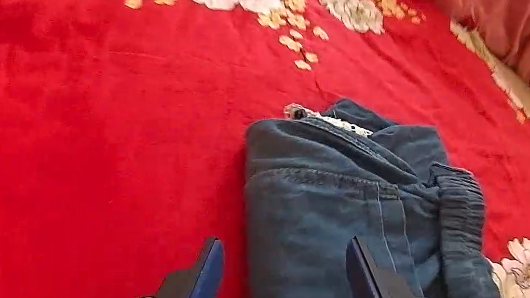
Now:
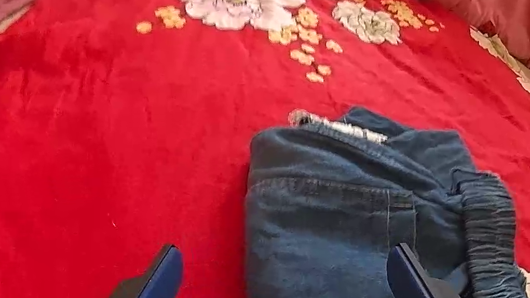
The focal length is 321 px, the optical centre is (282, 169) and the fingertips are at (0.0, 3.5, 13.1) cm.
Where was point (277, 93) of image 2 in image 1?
[267, 80]
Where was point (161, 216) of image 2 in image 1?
[161, 203]
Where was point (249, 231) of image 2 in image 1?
[251, 219]
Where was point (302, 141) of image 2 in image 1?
[299, 133]
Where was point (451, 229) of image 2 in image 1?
[428, 218]
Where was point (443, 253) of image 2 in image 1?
[422, 240]
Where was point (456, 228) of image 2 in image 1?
[432, 217]
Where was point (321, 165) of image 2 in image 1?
[318, 157]
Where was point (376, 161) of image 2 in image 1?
[365, 155]
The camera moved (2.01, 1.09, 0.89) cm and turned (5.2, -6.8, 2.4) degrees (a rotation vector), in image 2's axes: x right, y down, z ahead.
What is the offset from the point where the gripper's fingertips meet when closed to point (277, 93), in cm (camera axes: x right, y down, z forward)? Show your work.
In image 1: (267, 80)
Lens distortion: small
Corrected for the turn = (267, 80) rotated by (-5.2, 6.8, -2.4) degrees = (302, 111)
Parallax in x = 302 - 277 = 25 px
Pixels from centre = 302 - 282 = 20 px
Depth = (focal length · move right - pixels from centre · move ahead) / parallax = (321 · 2.01 - 20 · 0.89) / 25 = (645.21 - 17.8) / 25 = 627.41 / 25 = 25.1 cm
Right of the camera ≈ -0.4 cm
Down from the camera ≈ -6.1 cm
Offset = (right, down, depth) - fingertips = (-0.4, -6.1, 25.1) - (0.0, 3.5, 13.1) = (-0.4, -9.6, 12.0) cm
Between the fingers? no
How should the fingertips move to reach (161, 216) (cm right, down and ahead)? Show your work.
In image 1: (161, 203)
Lens distortion: small
Corrected for the turn = (161, 203) rotated by (-5.2, 6.8, -2.4) degrees = (204, 235)
Parallax in x = 204 - 161 = 43 px
Pixels from centre = 204 - 282 = -78 px
Depth = (focal length · move right - pixels from centre · move ahead) / parallax = (321 · 2.01 - (-78) · 0.89) / 43 = (645.21 - (-69.42)) / 43 = 714.63 / 43 = 16.6 cm
Right of the camera ≈ -6.7 cm
Down from the camera ≈ 2.6 cm
Offset = (right, down, depth) - fingertips = (-6.7, 2.6, 16.6) - (0.0, 3.5, 13.1) = (-6.7, -0.9, 3.5) cm
Between the fingers? no
